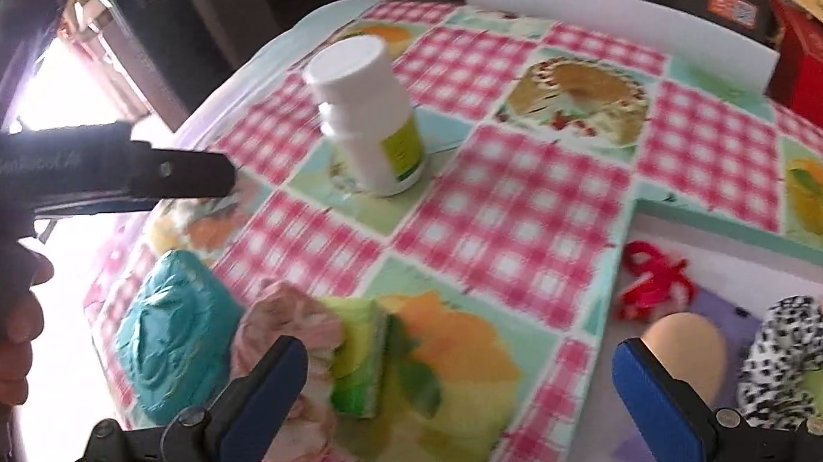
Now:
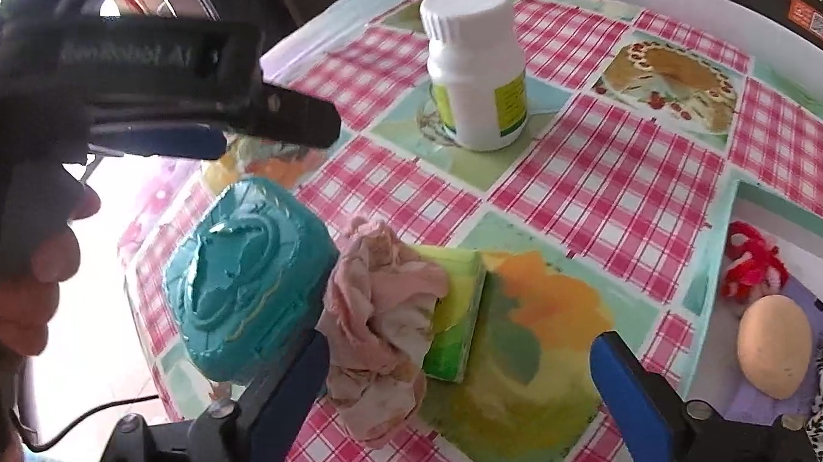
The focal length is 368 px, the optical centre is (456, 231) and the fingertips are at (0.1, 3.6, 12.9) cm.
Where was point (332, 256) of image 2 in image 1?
[236, 321]
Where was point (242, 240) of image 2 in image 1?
[169, 311]
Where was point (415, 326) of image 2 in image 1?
[313, 375]
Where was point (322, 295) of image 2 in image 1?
[230, 356]
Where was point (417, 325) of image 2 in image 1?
[314, 374]
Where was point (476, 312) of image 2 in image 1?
[381, 354]
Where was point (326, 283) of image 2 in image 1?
[231, 346]
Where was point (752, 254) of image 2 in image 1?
[653, 273]
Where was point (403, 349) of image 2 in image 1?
[305, 395]
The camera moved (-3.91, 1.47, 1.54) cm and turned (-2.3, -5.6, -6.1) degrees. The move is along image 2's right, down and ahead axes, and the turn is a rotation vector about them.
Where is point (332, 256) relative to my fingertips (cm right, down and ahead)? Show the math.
In image 1: (236, 321)
Lens distortion: too large to triangulate
Estimated depth ≈ 13.5 cm
Right of the camera ≈ -4.8 cm
Down from the camera ≈ 0.9 cm
Offset = (right, down, depth) − fingertips = (-4.8, 0.9, 13.5) − (0.1, 3.6, 12.9) = (-4.9, -2.7, 0.6) cm
Is that point where the fingertips would close? no
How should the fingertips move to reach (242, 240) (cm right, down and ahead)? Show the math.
In image 1: (169, 311)
Lens distortion: too large to triangulate
Estimated depth ≈ 13.0 cm
Right of the camera ≈ -8.6 cm
Down from the camera ≈ 0.4 cm
Offset = (right, down, depth) − fingertips = (-8.6, 0.4, 13.0) − (0.1, 3.6, 12.9) = (-8.7, -3.2, 0.1) cm
Is that point where the fingertips would close? no
